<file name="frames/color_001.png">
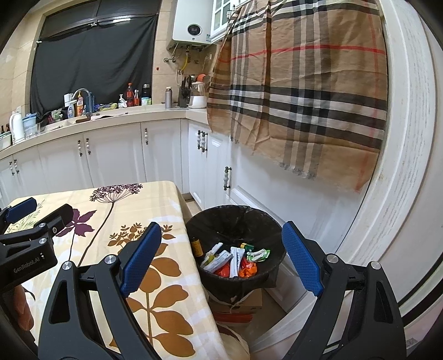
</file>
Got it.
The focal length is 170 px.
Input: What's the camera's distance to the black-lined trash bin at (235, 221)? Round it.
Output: The black-lined trash bin at (235, 221) sits about 21 inches away.
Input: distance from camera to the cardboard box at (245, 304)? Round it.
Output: Maybe 18 inches.
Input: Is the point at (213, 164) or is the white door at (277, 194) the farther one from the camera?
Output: Farther: the point at (213, 164)
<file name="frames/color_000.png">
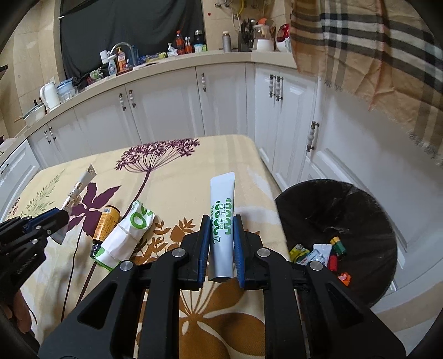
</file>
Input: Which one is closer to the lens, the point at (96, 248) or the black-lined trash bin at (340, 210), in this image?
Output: The point at (96, 248) is closer.
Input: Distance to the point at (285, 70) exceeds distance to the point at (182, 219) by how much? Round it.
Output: Roughly 15 inches.
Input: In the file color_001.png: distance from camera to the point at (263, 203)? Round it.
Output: The point at (263, 203) sits about 24 inches away.
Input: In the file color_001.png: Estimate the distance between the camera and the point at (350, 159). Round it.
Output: About 11 inches.
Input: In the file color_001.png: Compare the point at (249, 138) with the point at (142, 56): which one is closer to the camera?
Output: The closer one is the point at (249, 138).
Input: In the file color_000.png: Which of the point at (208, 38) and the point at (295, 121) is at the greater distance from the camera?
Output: The point at (208, 38) is deeper.
